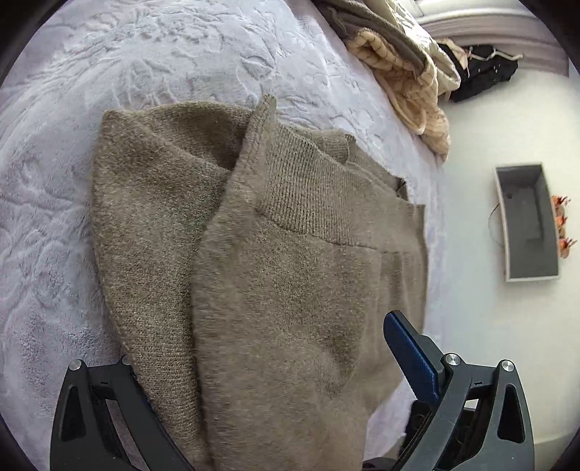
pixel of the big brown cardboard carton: big brown cardboard carton not visible
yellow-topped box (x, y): not in this picture
